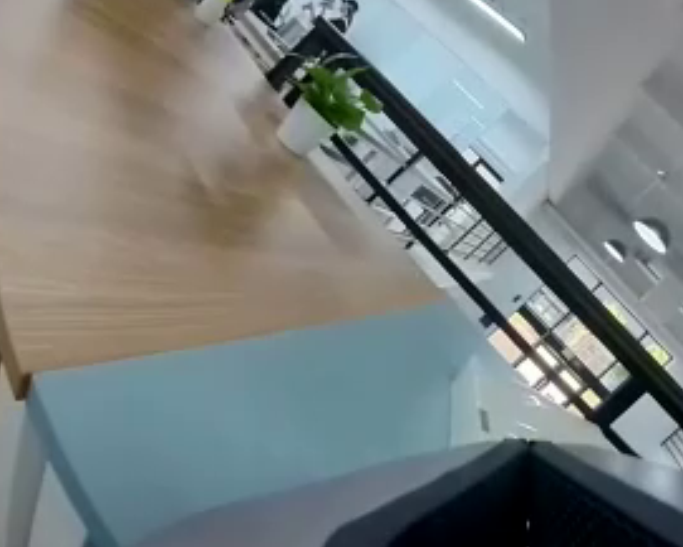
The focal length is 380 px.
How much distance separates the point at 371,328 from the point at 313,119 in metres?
0.457

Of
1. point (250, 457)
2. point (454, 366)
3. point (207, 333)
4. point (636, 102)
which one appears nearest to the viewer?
point (250, 457)

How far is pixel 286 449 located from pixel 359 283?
33.7cm

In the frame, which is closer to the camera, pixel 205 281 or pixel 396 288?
pixel 205 281

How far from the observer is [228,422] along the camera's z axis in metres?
0.244

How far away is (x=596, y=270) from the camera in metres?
4.961

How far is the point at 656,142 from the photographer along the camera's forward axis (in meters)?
3.241

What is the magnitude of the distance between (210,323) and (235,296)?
51 millimetres

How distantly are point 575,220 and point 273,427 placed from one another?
6121mm

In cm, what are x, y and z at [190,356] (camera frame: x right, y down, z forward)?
(-9.9, 5.2, 26.4)

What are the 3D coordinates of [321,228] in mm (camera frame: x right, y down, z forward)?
(-32, -70, 626)

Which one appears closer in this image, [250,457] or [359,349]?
[250,457]

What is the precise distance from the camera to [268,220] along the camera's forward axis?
1.660 ft

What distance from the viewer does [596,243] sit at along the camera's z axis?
499.4 centimetres

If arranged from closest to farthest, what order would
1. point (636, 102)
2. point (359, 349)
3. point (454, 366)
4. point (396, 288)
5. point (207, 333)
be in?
point (207, 333)
point (359, 349)
point (454, 366)
point (396, 288)
point (636, 102)

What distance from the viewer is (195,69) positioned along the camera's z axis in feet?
2.327

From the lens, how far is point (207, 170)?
481 millimetres

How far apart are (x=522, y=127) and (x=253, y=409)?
5358mm

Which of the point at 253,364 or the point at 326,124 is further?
the point at 326,124

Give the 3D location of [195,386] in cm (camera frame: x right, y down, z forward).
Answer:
(-9.2, 6.7, 24.8)

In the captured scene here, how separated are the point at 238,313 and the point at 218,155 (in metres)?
0.286

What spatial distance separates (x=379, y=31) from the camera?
5.179m

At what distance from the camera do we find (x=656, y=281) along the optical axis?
453.1 cm
